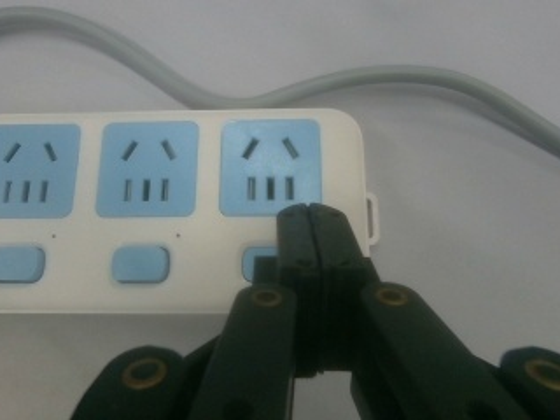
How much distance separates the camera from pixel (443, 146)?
16 cm
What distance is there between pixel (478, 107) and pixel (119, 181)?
15 cm
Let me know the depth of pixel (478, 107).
17 cm
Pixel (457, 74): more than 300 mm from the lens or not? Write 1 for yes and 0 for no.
0
